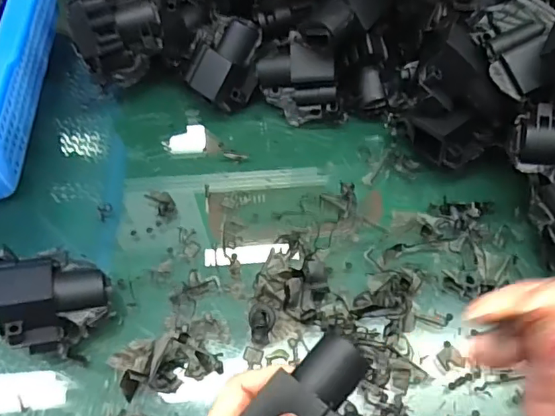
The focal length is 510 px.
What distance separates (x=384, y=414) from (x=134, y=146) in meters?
0.36

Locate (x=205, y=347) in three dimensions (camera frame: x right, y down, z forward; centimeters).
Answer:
(-5.0, 9.8, 36.3)

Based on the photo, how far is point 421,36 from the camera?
450mm

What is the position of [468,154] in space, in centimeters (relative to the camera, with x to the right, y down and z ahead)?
(15.4, -4.3, 41.2)

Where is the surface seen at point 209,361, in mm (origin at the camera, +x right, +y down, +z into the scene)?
(-47, 107, 359)

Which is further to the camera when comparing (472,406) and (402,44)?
(402,44)

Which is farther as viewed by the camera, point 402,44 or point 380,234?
point 402,44

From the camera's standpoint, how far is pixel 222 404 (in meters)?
0.27

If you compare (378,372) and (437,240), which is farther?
(437,240)

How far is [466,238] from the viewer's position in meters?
0.40

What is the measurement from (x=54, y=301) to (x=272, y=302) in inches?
5.80

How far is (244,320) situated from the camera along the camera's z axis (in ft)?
1.23

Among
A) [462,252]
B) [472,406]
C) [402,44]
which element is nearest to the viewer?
[472,406]

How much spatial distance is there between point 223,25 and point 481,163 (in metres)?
0.26

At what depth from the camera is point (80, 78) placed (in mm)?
563

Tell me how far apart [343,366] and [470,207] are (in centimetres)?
21.3

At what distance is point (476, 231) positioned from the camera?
15.79 inches

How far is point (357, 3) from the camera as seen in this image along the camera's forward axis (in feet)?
1.36

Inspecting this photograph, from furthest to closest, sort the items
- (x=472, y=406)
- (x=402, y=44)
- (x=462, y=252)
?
1. (x=402, y=44)
2. (x=462, y=252)
3. (x=472, y=406)

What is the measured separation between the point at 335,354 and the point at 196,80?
0.968 feet

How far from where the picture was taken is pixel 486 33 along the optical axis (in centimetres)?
37.9

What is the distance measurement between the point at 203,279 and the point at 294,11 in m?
0.27

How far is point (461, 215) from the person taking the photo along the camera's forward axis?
406 millimetres
